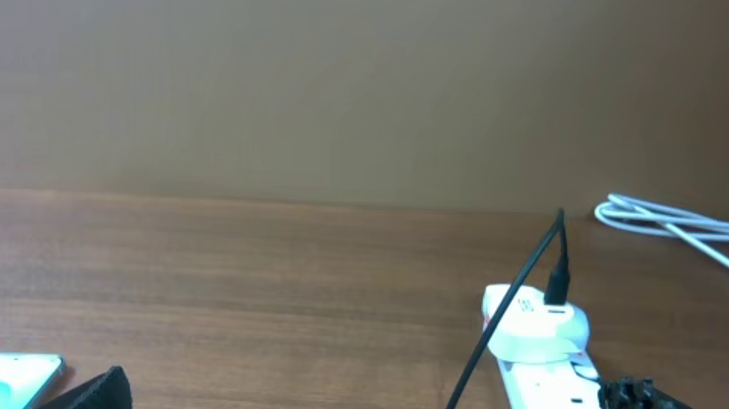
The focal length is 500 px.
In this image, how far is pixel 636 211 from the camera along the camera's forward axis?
61.2cm

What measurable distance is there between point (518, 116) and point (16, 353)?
0.542m

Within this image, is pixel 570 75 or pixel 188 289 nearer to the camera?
pixel 188 289

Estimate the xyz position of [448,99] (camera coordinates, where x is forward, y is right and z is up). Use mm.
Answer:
(587, 99, 123)

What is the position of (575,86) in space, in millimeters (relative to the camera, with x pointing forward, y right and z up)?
(579, 247, 138)

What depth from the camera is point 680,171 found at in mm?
619

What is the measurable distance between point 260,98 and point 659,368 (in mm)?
482

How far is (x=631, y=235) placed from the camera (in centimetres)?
59.3

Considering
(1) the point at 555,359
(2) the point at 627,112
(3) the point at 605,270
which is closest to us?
(1) the point at 555,359

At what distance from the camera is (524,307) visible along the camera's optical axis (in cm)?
34.4

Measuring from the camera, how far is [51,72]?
57.8 cm

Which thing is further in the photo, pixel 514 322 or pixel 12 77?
pixel 12 77

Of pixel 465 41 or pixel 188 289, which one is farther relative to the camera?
pixel 465 41

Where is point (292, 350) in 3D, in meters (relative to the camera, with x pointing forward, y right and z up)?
(0.378, -0.055, -0.112)

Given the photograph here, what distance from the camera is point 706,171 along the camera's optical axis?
619 millimetres

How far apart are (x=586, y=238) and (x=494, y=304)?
9.60 inches

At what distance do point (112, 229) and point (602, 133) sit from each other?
0.581m

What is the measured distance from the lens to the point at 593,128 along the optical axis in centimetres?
59.9

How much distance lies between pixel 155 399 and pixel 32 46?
0.457 meters

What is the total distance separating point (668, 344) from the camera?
40.8 centimetres

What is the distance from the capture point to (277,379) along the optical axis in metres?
0.348

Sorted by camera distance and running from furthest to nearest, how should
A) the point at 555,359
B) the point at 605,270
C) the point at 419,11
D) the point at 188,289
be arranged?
the point at 419,11, the point at 605,270, the point at 188,289, the point at 555,359

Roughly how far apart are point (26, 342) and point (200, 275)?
145 millimetres
